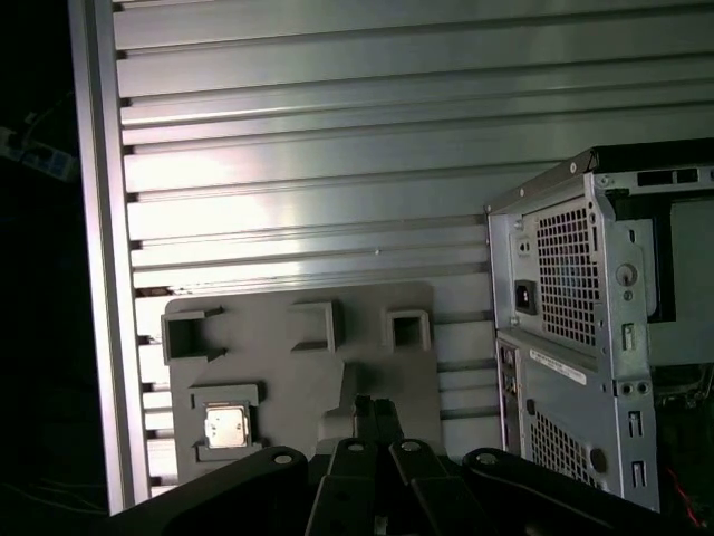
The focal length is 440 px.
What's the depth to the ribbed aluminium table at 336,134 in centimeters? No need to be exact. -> Roughly 36 cm.
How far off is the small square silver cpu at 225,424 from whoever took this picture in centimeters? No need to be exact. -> Roughly 35 cm.
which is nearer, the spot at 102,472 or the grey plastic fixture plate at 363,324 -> The grey plastic fixture plate at 363,324.
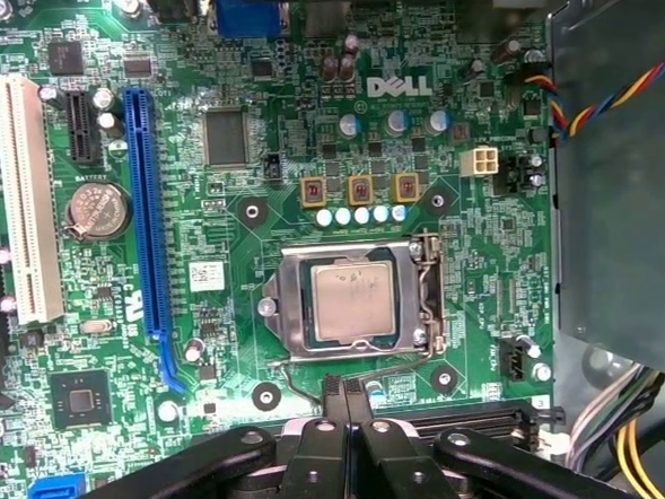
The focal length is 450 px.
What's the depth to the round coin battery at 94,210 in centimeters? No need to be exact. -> Roughly 16 cm.
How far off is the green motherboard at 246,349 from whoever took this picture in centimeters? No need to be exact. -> Roughly 18 cm.
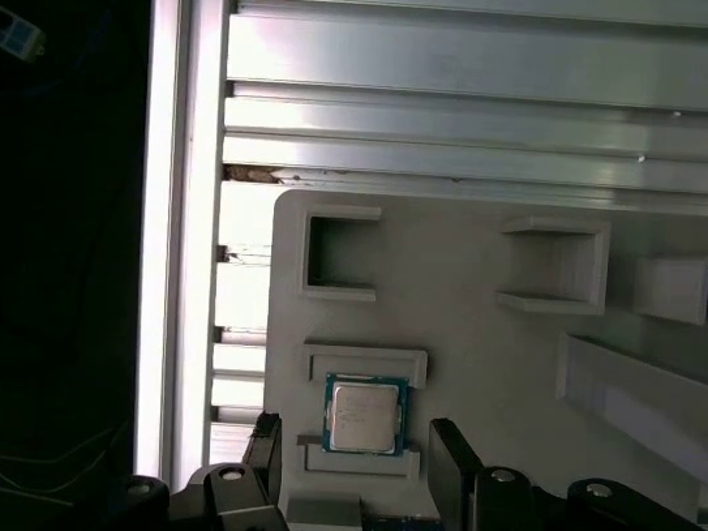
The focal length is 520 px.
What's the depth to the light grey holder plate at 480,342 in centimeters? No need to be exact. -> Roughly 25 cm.
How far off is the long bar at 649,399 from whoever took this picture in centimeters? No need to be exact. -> Roughly 18 cm.
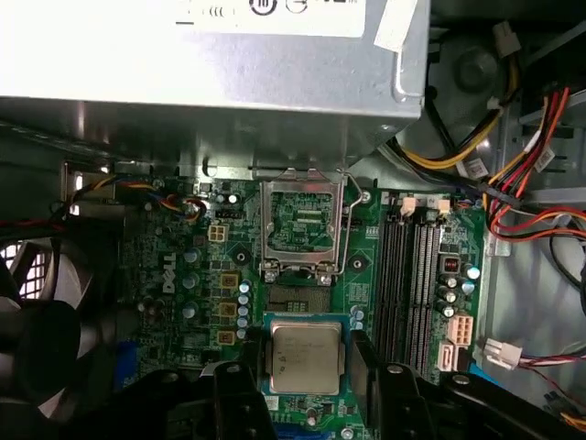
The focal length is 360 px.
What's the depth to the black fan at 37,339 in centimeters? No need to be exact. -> Roughly 13 cm.
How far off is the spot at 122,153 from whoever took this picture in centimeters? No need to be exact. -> Roughly 20 cm.
